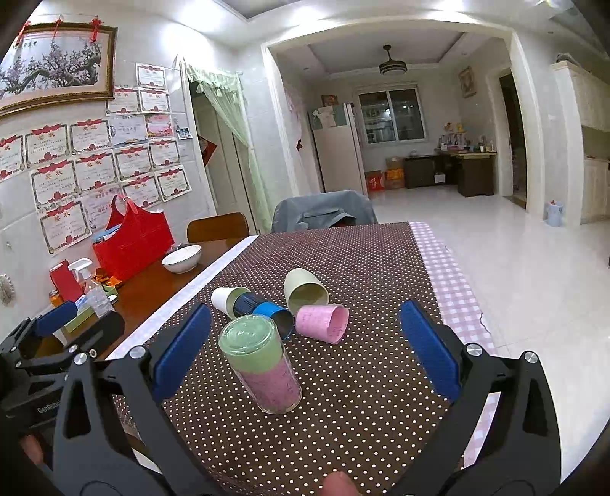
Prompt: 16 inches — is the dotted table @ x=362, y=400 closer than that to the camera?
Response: Yes

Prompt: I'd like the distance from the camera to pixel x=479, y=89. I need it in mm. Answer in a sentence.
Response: The range from the camera to pixel x=479, y=89 is 2495 millimetres.

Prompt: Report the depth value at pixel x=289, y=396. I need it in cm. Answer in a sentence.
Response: Pixel x=289, y=396 lies at roughly 24.0 centimetres from the camera.

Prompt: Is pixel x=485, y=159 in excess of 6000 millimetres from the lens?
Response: No

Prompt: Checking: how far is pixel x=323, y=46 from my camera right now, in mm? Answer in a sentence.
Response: From the viewpoint of this photo, pixel x=323, y=46 is 2603 millimetres away.

